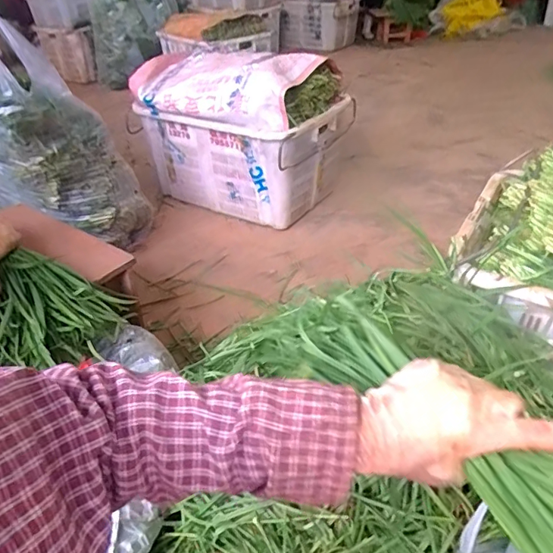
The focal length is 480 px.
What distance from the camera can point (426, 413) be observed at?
31.8 centimetres

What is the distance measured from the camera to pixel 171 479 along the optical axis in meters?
0.340

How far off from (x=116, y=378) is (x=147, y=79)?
133.9cm

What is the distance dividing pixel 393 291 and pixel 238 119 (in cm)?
75.1

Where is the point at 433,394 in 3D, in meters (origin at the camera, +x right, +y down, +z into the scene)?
(0.105, 0.079, 0.321)

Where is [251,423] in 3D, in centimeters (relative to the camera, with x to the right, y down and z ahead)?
(-1.7, 10.2, 33.1)

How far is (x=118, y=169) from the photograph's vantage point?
1375 mm

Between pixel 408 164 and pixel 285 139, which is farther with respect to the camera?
pixel 408 164

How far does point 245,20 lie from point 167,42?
41.3cm

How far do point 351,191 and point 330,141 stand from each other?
0.336 m

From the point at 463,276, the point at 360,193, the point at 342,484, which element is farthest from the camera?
the point at 360,193

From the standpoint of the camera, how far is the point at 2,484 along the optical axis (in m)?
0.243

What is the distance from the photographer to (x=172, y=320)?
4.097 ft

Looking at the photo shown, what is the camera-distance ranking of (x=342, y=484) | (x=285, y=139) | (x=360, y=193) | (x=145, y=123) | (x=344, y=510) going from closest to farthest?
1. (x=342, y=484)
2. (x=344, y=510)
3. (x=285, y=139)
4. (x=145, y=123)
5. (x=360, y=193)

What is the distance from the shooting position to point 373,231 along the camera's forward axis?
1587mm

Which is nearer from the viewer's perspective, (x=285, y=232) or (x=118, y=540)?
(x=118, y=540)

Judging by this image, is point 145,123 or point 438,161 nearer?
point 145,123

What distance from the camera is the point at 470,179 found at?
1.833 m

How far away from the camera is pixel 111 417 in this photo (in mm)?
334

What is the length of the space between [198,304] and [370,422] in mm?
1010

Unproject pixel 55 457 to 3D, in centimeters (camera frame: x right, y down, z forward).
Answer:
(-13.9, 11.4, 30.0)

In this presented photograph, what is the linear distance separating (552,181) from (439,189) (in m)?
0.991

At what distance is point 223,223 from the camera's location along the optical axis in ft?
5.239
